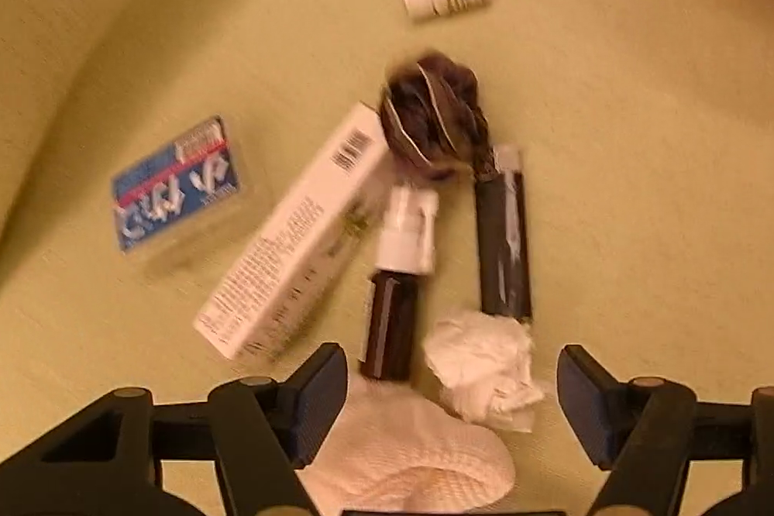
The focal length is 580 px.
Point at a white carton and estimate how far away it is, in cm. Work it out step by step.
Location: (307, 239)
Opposite edges: (222, 355), (383, 136)
Size in pixels = √((383 - 222)² + (355 - 136)²) = 272 px
Physical size ≈ 11.6 cm
Depth = focal length · physical size / size in pixels = 580 · 11.6 / 272 = 24.7 cm
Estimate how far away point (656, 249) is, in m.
0.249
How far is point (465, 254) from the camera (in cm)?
25.8
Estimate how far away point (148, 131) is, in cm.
30.6
